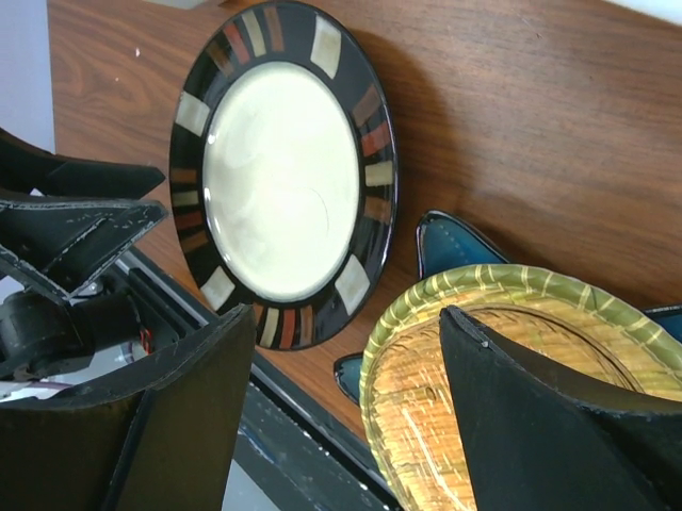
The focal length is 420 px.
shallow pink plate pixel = Shallow pink plate not visible
black-rimmed cream plate pixel = (282,176)
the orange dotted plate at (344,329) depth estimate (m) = Can't see any orange dotted plate
